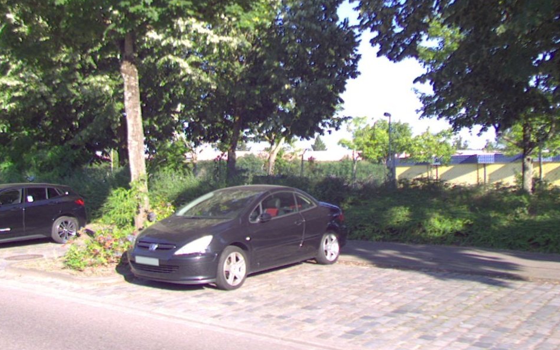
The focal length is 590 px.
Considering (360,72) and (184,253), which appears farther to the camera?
(360,72)

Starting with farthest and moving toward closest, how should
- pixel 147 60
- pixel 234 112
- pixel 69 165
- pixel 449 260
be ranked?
pixel 69 165 → pixel 147 60 → pixel 234 112 → pixel 449 260

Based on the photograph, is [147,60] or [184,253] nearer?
[184,253]

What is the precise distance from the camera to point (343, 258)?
10855 mm

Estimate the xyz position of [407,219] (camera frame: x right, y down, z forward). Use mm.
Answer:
(2724, 921, 12961)

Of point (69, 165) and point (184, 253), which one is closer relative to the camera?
point (184, 253)

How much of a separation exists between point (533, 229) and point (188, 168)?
1096cm

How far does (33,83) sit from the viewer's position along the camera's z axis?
19.5 m

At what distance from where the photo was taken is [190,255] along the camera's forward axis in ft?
26.4

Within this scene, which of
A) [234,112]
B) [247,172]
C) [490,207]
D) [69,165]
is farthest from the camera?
[69,165]

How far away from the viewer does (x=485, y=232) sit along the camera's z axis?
476 inches

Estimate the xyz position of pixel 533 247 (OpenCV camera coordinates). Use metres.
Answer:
(4.75, 1.33, 11.55)

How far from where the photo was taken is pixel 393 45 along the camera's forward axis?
616 inches

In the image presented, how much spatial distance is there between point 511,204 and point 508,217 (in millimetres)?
814

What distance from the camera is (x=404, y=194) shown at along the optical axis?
570 inches

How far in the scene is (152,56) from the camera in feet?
67.6

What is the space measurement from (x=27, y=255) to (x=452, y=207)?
950 cm

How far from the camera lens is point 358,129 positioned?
60862 millimetres

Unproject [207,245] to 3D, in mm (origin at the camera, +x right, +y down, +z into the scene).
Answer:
(-1011, 947, 8146)

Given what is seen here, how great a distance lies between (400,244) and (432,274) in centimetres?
338

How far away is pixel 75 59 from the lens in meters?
20.2

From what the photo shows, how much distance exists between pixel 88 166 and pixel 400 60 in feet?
42.2

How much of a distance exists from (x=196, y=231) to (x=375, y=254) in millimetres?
4425
